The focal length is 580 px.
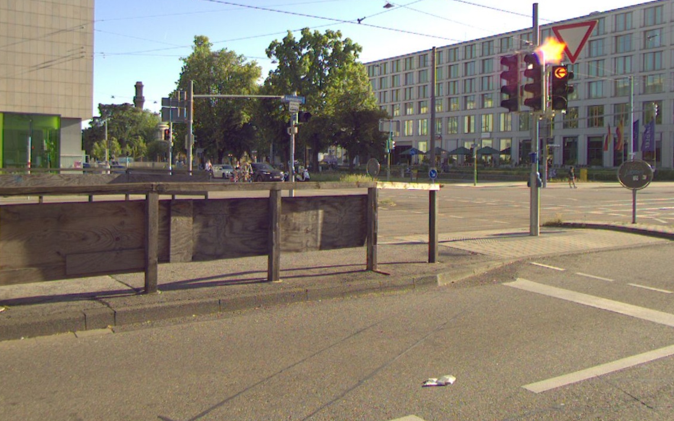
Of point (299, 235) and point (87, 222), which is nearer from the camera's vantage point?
point (87, 222)

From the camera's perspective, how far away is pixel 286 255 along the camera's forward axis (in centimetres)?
817

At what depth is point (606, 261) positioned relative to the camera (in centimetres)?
924

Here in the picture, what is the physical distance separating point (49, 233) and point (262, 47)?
63.6m

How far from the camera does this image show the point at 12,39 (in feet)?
111

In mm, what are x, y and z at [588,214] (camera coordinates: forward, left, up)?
(16782, -6744, -56)

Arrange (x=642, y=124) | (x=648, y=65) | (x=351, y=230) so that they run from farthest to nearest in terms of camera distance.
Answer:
(x=648, y=65)
(x=642, y=124)
(x=351, y=230)

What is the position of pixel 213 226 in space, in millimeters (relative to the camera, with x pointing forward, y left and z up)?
(6122, 1326, -163)

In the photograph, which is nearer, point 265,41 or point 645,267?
point 645,267

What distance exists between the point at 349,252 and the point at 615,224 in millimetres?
7435

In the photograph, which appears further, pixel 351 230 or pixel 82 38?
pixel 82 38

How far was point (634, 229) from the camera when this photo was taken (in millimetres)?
12740

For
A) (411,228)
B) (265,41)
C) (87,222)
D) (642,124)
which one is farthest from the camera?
(642,124)

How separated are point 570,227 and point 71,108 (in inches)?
1310

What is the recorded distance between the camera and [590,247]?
10.3 metres

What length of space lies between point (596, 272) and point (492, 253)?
1402 millimetres

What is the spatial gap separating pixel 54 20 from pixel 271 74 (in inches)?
1285

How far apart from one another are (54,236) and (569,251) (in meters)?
7.92

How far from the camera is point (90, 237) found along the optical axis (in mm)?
5283

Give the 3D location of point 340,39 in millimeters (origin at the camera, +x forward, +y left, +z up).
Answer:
(68086, -365, 19394)

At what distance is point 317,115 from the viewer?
204 ft

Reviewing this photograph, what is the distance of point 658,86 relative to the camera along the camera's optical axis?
8117 centimetres

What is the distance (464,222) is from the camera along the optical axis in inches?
569
